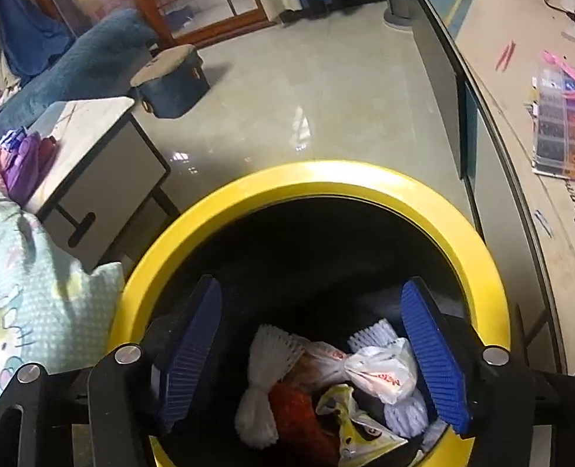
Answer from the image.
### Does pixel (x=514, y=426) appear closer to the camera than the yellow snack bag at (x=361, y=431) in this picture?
Yes.

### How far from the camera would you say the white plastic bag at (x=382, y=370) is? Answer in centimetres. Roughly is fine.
34

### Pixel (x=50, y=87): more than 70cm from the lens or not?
Yes.

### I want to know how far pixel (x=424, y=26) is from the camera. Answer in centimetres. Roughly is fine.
69

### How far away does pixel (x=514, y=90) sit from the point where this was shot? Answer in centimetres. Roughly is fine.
36

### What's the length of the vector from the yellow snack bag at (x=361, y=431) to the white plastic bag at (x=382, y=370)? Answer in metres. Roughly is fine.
0.08

